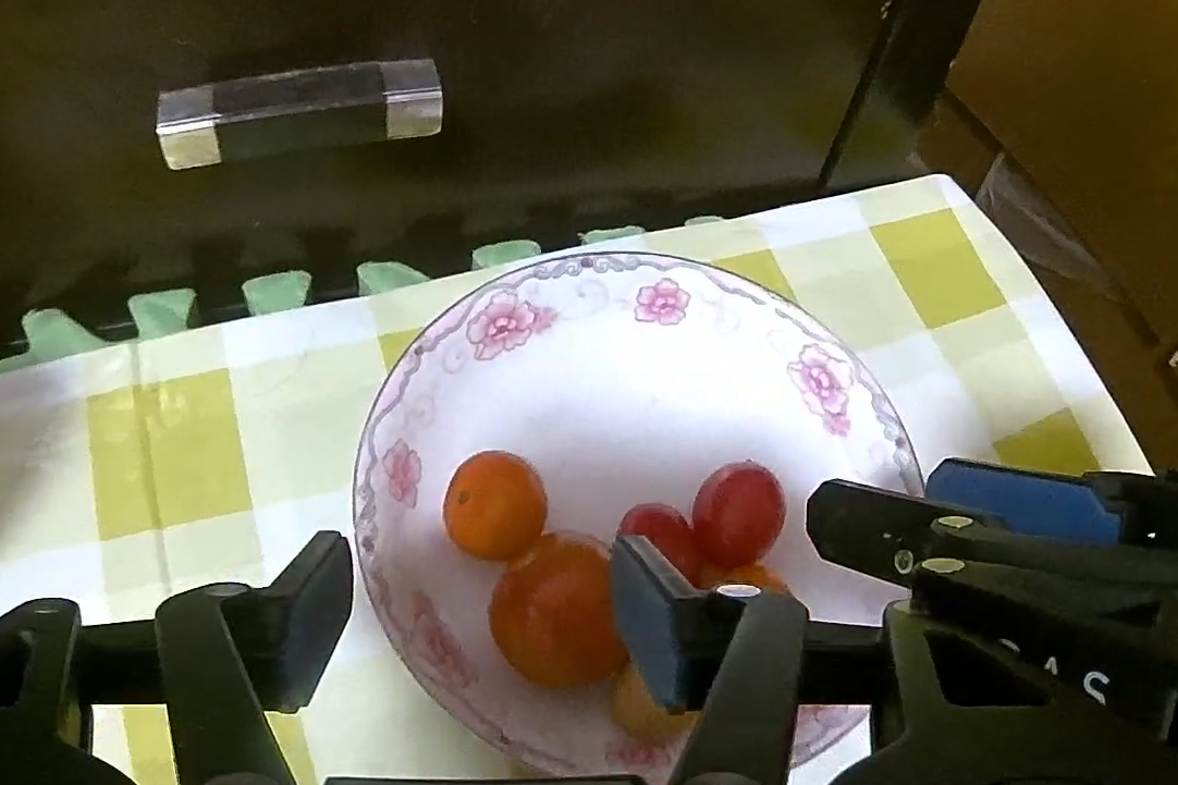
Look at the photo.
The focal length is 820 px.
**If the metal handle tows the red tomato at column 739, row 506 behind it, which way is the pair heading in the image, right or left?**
left

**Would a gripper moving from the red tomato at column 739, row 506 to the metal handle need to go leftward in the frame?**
yes

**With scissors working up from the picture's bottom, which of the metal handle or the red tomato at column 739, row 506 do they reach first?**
the red tomato

